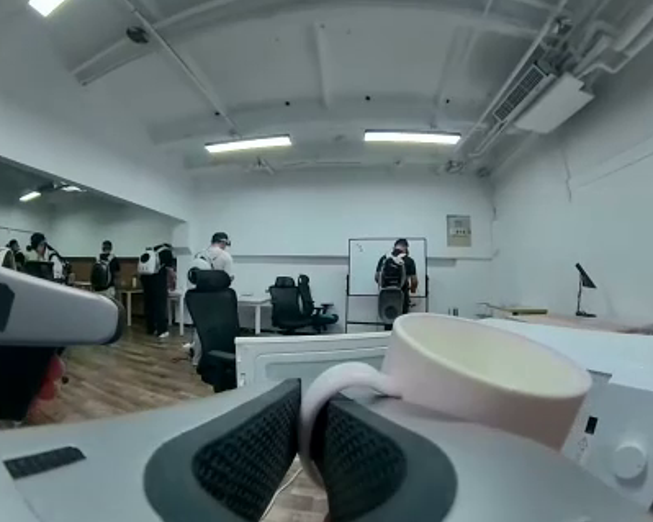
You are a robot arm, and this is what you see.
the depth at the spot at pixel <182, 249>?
It's about 4.40 m away.
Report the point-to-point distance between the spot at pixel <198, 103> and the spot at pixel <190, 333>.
That's roughly 3.81 m.
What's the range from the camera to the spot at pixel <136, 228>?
The depth is 4.37 m.
